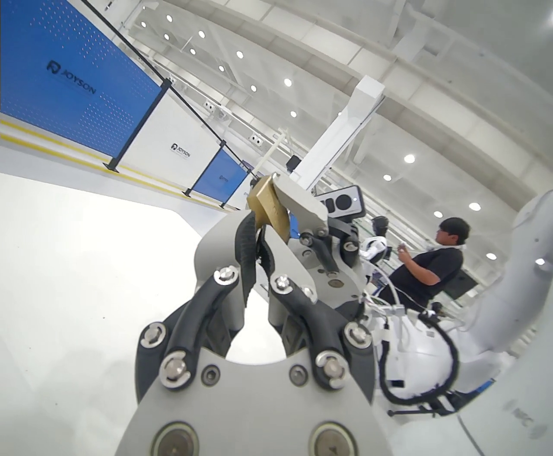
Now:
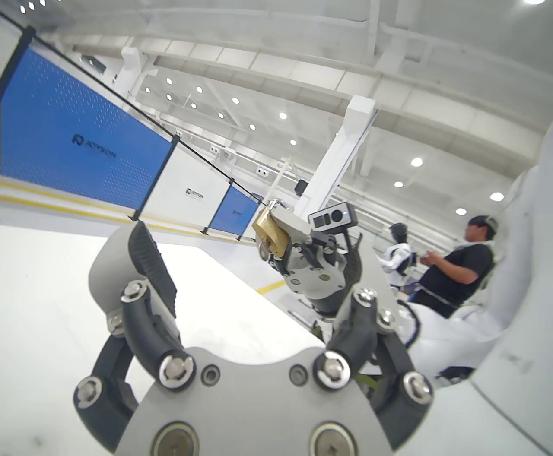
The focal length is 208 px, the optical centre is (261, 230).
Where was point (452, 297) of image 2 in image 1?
[418, 297]
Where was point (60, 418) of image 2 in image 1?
out of view
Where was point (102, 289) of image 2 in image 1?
moved
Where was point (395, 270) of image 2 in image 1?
[369, 261]
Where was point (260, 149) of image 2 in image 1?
[258, 115]
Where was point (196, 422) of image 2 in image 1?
on the gripper
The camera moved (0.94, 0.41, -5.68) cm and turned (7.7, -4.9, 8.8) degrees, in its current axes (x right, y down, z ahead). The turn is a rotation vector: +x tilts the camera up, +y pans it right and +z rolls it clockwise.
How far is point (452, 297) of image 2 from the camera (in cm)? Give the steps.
In image 1: (418, 297)
Lens distortion: too large to triangulate
Depth by eye ≈ 141.2 cm
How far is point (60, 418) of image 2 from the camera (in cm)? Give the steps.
In image 1: out of view, so can't triangulate
Depth by eye ≈ 16.4 cm
